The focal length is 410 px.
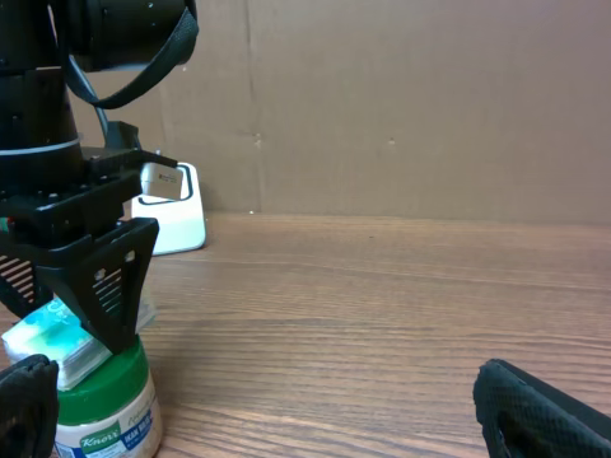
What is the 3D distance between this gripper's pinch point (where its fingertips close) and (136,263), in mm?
161

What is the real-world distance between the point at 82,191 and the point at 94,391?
0.376 ft

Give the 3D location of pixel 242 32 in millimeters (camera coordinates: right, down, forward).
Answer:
(-86, -267, 553)

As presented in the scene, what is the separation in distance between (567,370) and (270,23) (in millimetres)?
507

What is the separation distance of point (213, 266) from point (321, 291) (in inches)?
5.66

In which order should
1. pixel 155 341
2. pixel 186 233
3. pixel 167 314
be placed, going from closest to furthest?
pixel 155 341 → pixel 167 314 → pixel 186 233

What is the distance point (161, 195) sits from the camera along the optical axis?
0.28 m

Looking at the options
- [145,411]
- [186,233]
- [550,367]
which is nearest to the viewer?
[145,411]

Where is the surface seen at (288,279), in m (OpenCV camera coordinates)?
(-0.021, 0.058, 0.478)

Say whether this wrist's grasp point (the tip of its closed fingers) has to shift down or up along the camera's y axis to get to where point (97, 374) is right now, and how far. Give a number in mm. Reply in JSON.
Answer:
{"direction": "down", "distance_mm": 51}

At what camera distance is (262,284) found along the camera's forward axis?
1.543 ft

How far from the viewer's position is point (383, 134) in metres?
0.58

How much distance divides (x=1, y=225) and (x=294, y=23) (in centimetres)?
46.4

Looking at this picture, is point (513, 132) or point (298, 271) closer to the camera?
point (298, 271)

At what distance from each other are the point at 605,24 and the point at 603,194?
212 mm

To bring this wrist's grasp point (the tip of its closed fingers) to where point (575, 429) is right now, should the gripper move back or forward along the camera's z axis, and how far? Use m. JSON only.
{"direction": "back", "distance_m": 0.027}

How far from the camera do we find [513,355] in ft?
1.19

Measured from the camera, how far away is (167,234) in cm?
52.4

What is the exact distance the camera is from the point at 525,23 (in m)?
0.51

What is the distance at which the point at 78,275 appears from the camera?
18.3cm

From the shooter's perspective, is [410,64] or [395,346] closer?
[395,346]

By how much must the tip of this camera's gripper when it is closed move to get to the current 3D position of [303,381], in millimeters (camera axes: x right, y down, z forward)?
(4, 90, 244)

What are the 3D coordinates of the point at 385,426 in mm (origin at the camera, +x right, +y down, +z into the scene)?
(57, 142, 300)

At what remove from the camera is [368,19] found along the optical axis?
1.726 feet

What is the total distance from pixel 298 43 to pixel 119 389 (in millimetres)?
475

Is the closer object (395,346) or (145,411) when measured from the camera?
(145,411)

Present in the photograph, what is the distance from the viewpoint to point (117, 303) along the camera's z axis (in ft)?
0.74
